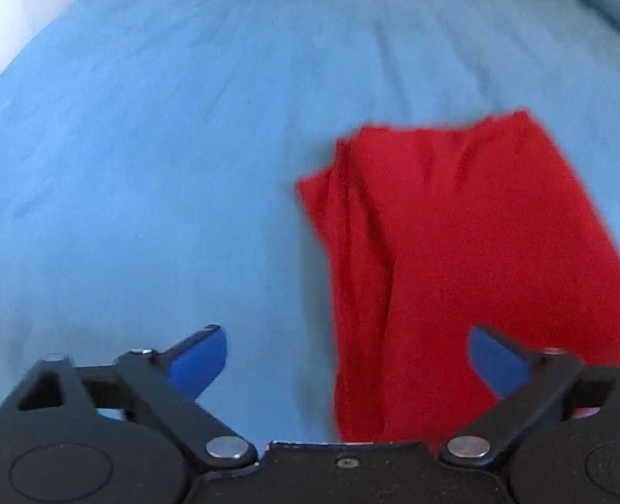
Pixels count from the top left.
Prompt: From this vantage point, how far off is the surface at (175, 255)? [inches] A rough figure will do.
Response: 11 inches

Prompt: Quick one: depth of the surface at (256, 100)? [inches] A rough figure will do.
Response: 15 inches

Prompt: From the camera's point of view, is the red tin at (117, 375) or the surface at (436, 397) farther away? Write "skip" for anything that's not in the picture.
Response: skip

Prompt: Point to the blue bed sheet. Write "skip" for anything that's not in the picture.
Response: (161, 142)

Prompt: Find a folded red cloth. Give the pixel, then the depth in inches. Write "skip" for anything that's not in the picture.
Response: (468, 240), 11 inches

